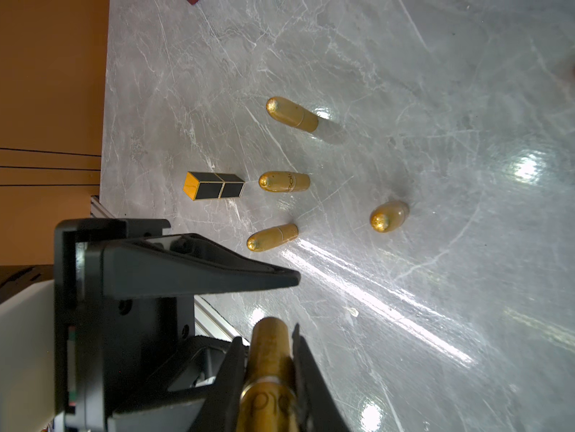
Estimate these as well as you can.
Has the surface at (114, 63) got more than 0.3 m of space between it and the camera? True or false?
True
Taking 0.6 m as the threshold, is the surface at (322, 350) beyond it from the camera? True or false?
False
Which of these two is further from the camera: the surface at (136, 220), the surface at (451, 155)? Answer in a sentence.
Of the two, the surface at (136, 220) and the surface at (451, 155), the farther is the surface at (451, 155).
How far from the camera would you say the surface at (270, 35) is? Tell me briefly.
The surface at (270, 35) sits 0.273 m from the camera.
